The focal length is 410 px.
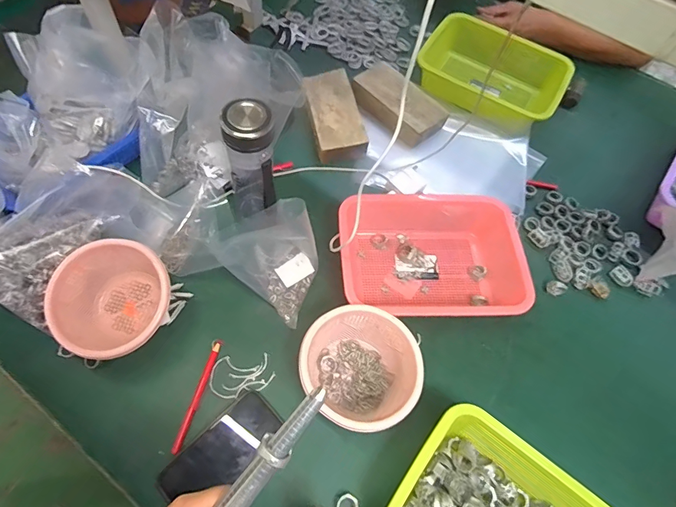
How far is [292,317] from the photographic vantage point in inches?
23.80

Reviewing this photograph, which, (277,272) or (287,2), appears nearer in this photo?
(277,272)

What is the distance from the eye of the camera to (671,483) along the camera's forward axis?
585mm

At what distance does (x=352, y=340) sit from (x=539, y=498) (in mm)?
295

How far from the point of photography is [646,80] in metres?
0.92

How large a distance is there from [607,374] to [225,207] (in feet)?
2.01

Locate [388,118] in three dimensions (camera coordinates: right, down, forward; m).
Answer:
(0.090, -0.247, 0.765)

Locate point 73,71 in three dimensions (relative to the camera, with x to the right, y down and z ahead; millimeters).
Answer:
(-411, -282, 610)

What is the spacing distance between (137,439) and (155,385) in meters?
0.07

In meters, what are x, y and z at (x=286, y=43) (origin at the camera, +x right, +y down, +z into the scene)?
(-0.111, -0.440, 0.864)

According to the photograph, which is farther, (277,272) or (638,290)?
(638,290)

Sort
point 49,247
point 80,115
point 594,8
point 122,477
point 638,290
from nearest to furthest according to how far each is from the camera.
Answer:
point 594,8 < point 122,477 < point 49,247 < point 80,115 < point 638,290

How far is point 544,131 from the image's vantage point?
3.465 ft

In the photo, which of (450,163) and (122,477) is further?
(450,163)

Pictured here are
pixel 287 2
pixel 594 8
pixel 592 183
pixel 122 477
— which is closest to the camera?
pixel 594 8

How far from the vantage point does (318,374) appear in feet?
1.87

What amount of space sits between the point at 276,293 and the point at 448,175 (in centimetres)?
38.9

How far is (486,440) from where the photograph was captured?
544 millimetres

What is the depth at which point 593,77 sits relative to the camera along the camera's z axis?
0.98 meters

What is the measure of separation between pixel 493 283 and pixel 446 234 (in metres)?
0.11

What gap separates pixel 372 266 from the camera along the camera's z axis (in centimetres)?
65.8

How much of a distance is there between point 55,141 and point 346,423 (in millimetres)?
576

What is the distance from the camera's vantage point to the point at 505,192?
748 millimetres
